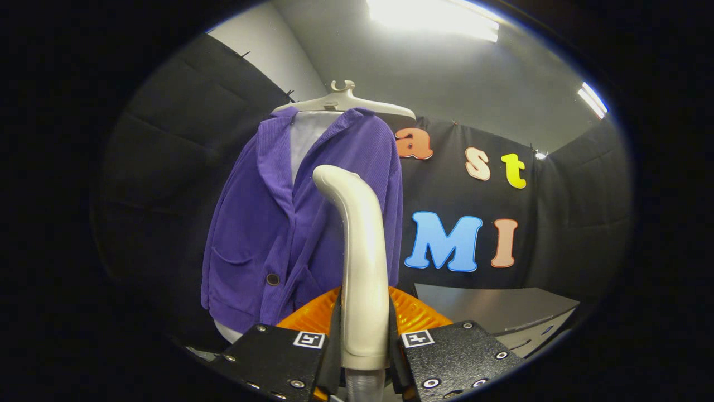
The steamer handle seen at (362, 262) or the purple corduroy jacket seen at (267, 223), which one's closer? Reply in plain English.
The steamer handle, by the look of it.
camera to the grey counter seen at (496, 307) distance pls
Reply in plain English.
30.4 centimetres from the camera.
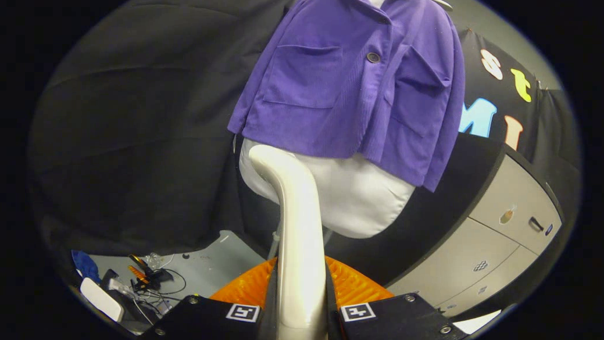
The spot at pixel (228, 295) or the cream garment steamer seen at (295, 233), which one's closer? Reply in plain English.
The spot at pixel (228, 295), by the look of it.
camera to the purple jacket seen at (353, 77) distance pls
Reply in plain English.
26.3 centimetres from the camera.
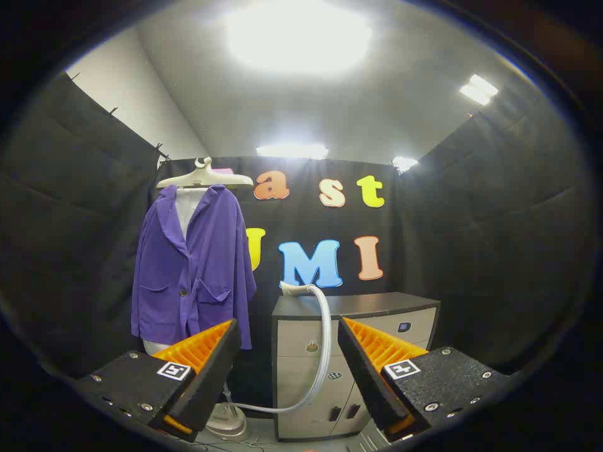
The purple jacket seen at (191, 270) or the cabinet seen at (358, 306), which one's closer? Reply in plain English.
The purple jacket, by the look of it.
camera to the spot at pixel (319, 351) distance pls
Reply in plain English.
47.5 centimetres from the camera.
